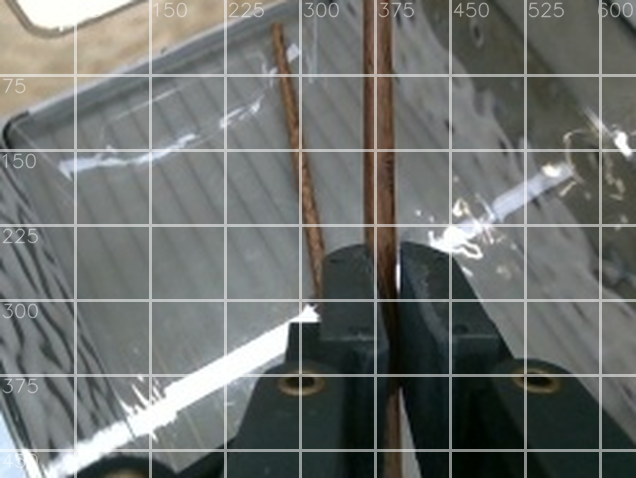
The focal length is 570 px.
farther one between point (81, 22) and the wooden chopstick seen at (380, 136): point (81, 22)
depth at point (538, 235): 19 centimeters
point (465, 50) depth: 18 centimeters
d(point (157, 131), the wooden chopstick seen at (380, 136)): 15 centimeters
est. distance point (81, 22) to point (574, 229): 19 centimeters
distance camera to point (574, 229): 17 centimeters
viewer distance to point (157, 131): 23 centimeters
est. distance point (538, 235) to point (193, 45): 16 centimeters
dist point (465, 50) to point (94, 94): 15 centimeters
